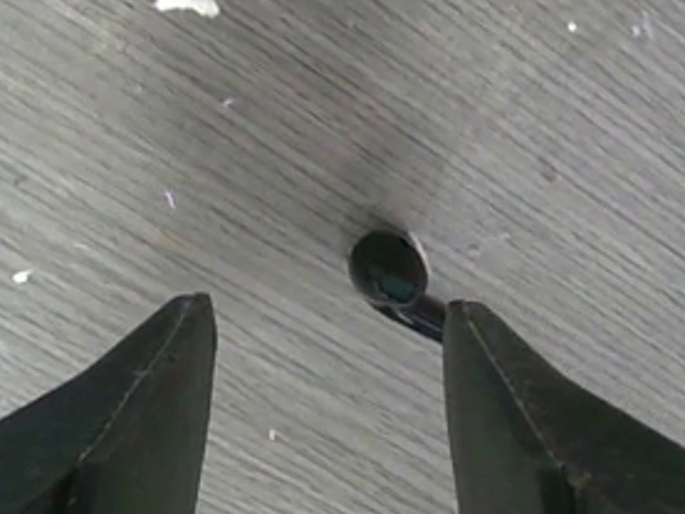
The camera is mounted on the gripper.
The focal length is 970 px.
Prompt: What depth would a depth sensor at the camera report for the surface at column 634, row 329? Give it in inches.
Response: 7.9

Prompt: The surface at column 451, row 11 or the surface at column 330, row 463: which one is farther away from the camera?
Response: surface at column 330, row 463

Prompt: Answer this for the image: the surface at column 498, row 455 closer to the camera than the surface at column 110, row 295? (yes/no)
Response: Yes.

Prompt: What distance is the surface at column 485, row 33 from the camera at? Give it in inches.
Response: 6.7

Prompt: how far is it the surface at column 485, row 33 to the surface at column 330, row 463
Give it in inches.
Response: 3.8

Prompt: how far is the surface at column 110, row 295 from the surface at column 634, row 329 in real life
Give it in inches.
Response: 4.2

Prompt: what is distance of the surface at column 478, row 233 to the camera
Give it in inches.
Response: 7.4

